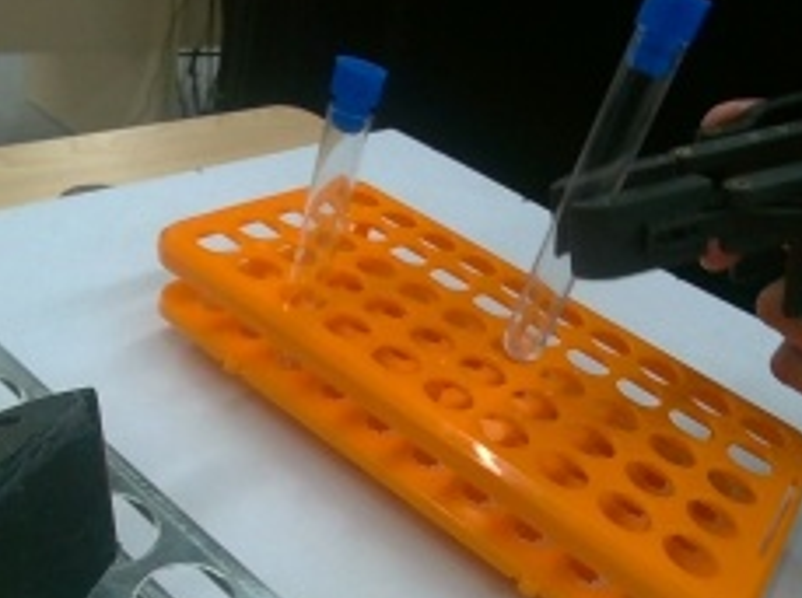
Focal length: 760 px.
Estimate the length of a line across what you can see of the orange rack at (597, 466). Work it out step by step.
True size ≈ 24.2 cm
Edge pixels: (209, 213), (765, 583)
Apparent size = √((765 - 209)² + (583 - 213)²) = 668 px
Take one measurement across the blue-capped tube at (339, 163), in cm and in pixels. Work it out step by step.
True size ≈ 8.4 cm
Edge pixels: (311, 300), (362, 60)
Apparent size = √((362 - 311)² + (300 - 60)²) = 245 px
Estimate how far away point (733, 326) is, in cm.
46.2
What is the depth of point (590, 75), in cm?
108.0
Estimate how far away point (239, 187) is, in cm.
44.3
